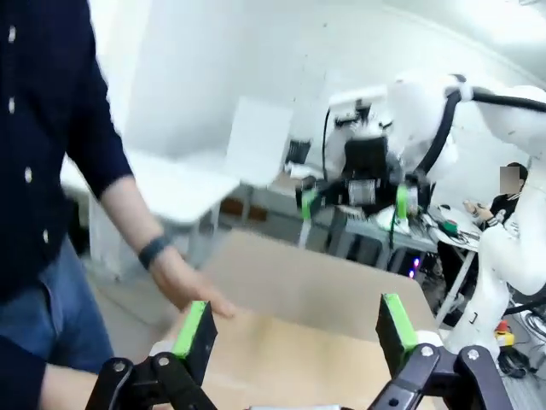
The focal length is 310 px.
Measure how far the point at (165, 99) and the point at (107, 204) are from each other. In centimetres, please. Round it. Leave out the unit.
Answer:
156
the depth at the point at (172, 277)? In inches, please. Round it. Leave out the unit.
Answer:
16
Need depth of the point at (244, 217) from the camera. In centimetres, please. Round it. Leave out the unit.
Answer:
296
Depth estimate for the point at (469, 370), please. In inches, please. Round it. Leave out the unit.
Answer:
3
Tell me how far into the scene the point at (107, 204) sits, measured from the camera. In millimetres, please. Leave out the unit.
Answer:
436
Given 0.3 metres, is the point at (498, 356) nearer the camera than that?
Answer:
No
